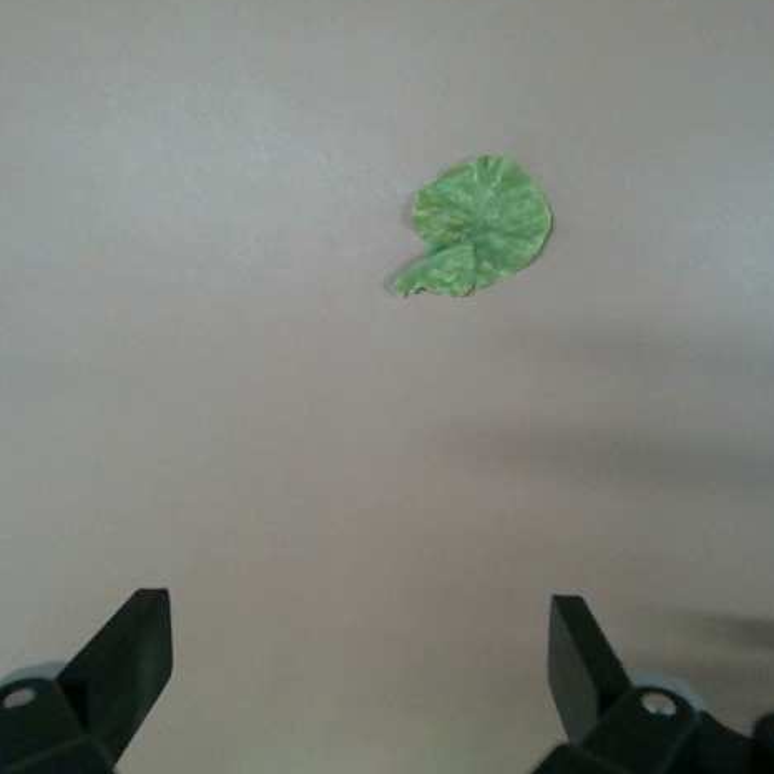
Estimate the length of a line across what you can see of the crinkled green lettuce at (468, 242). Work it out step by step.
Physical span ≈ 10.0 cm
Edge pixels: (434, 181), (491, 283)
Span in pixels = sqrt((491 - 434)^2 + (283 - 181)^2) = 117 px
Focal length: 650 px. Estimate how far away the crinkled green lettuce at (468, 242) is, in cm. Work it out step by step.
Distance = focal length * physical span / span in pixels = 650 * 10.0 / 117 = 55.6 cm
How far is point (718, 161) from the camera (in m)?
0.54
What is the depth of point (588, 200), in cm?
55.0
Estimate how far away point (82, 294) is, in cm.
59.6
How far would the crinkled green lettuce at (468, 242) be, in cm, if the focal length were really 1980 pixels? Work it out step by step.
Distance = focal length * physical span / span in pixels = 1980 * 10.0 / 117 = 169.2 cm
